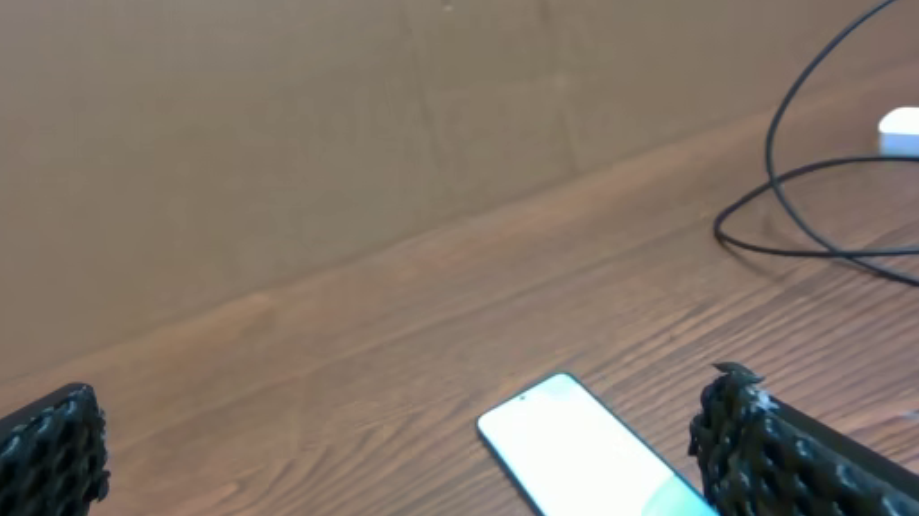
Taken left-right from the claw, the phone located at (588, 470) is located 11.9 centimetres right.
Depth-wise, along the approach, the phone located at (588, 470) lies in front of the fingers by 16.5 centimetres.
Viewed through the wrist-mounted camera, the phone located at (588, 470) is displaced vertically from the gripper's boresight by 21.2 centimetres down.
